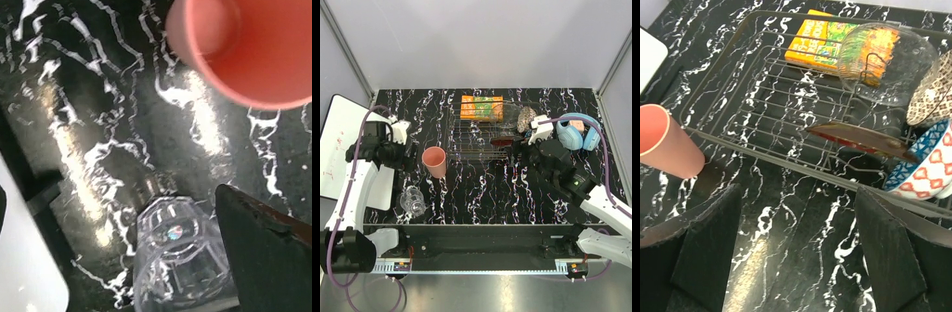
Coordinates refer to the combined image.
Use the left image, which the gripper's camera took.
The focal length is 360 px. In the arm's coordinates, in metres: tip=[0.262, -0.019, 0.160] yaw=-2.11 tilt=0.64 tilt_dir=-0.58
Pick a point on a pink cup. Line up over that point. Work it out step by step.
Pink cup: pixel (281, 10)
Spot straight below the gripper: (107, 126)
Error right in the picture ~ 0.104 m
Error up in the picture ~ 0.084 m
Picture right, in the arm's axes = (cos(yaw), sin(yaw)) = (cos(-2.11), sin(-2.11)) = (-0.513, -0.858)
Picture up, in the arm's axes = (-sin(yaw), cos(yaw)) = (0.858, -0.513)
Move = error right * picture right + error up * picture up = 0.104 * (-0.513, -0.858) + 0.084 * (0.858, -0.513) = (0.019, -0.132) m
Goal = tip + move = (0.262, -0.019) + (0.019, -0.132) = (0.281, -0.151) m
Distance to move = sqrt(0.019**2 + (-0.132)**2) = 0.133 m
Already lined up (within 0.02 m)? 0.133 >= 0.02, so no
